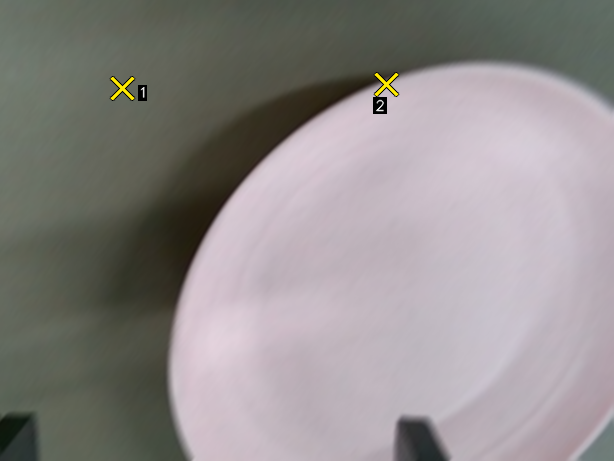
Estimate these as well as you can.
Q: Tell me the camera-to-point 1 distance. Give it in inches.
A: 7.8 in.
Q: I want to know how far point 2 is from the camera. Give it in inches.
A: 8.1 in.
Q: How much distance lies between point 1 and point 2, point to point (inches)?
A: 3.3 in.
